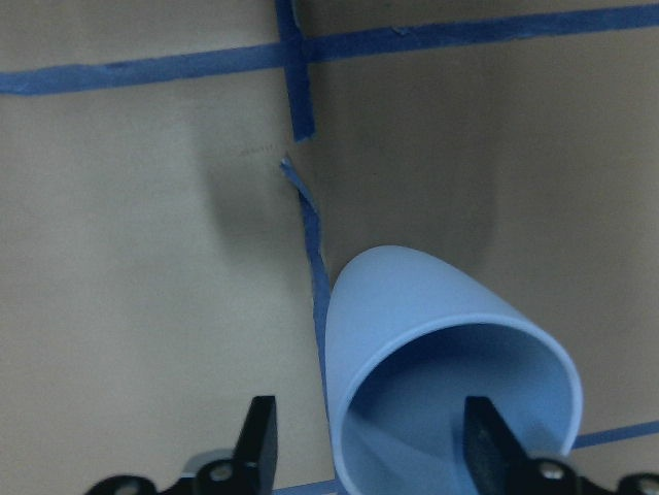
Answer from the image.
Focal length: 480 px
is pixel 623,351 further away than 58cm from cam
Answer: no
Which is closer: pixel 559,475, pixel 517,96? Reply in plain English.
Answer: Pixel 559,475 is in front.
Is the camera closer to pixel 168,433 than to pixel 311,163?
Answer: no
